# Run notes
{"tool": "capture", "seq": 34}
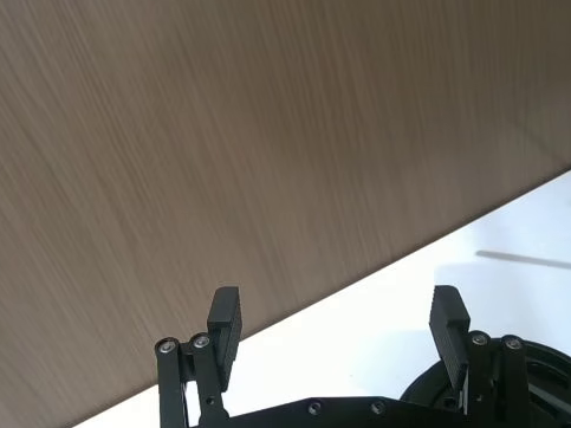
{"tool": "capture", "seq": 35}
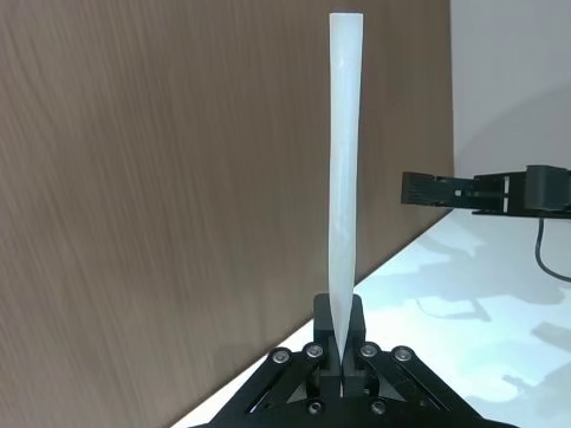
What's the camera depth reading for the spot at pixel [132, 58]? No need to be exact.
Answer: 15 inches.
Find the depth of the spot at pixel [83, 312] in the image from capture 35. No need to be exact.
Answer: 15 inches.
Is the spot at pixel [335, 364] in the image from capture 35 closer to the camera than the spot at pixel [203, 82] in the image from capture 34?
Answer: Yes.
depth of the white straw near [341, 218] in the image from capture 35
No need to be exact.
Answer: 6 inches.
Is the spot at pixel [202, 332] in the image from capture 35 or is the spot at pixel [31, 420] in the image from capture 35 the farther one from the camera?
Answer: The spot at pixel [202, 332] in the image from capture 35.
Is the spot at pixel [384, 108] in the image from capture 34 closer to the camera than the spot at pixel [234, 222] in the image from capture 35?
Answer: Yes.
